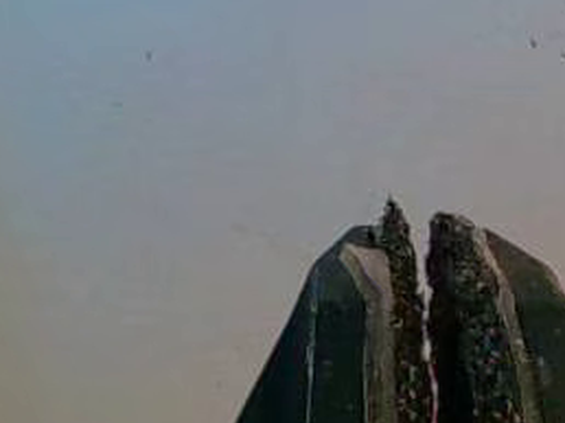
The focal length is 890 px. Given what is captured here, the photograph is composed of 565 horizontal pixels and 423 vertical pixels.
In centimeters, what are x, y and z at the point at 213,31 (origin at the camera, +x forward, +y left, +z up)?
(17.6, 1.4, 3.6)

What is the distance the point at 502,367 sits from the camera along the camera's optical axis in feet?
0.27

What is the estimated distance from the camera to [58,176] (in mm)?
195

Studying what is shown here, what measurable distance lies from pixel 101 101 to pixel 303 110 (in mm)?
42

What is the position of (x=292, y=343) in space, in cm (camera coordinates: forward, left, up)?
(8.4, -0.1, -1.2)

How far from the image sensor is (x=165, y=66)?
0.591ft

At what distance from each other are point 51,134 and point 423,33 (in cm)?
8.1

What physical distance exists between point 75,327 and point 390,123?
0.301 feet

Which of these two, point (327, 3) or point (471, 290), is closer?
point (471, 290)

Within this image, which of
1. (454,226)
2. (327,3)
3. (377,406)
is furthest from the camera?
(327,3)

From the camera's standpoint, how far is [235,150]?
191mm

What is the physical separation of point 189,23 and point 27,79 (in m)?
0.04

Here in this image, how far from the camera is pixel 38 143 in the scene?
0.19m

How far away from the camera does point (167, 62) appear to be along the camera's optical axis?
180mm

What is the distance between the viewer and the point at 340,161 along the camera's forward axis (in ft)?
0.63

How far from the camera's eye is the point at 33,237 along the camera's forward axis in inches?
8.04

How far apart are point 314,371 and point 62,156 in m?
0.12

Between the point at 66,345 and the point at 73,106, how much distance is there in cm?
6.6

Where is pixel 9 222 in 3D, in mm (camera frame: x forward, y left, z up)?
(202, 60, -2)

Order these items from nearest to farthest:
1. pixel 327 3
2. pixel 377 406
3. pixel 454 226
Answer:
pixel 377 406
pixel 454 226
pixel 327 3

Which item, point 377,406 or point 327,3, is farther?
point 327,3

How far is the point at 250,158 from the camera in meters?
0.19
